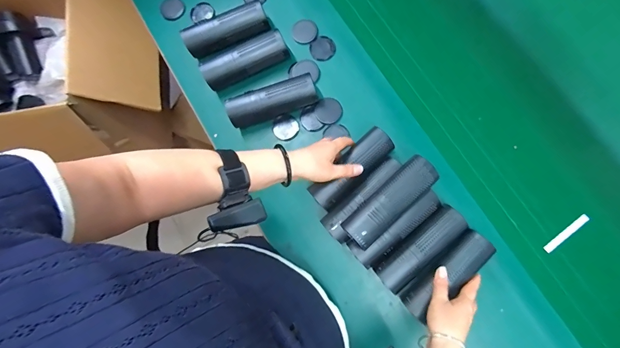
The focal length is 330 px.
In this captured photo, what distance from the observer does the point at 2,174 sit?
228 mm

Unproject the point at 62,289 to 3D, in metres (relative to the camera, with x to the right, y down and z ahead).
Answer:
(-0.125, 0.059, 0.177)

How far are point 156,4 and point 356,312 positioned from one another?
0.763 metres

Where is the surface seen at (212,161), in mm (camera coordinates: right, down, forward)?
(-116, -15, 409)

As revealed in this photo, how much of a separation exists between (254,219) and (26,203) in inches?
9.23

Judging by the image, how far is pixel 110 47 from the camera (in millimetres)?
761

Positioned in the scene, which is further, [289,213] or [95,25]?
[95,25]

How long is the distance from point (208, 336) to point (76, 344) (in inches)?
2.52

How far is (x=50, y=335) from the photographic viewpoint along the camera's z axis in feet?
0.541

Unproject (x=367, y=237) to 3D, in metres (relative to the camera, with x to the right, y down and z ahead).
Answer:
(0.088, 0.096, 0.485)

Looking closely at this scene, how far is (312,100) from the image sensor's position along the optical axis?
619mm

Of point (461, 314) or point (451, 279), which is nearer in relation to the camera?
point (461, 314)

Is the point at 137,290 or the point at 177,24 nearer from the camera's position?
the point at 137,290

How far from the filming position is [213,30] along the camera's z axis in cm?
65.2

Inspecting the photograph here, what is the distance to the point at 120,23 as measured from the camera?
2.585ft

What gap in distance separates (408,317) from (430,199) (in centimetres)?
19.6

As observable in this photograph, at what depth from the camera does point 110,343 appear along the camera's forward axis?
175 mm

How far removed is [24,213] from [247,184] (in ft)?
0.743

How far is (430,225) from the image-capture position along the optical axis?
1.664ft

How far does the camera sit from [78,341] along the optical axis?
169 mm

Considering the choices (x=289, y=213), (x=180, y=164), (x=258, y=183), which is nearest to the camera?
(x=180, y=164)

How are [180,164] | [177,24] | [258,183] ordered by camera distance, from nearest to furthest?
[180,164], [258,183], [177,24]

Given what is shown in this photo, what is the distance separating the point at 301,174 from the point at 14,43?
3.183 ft
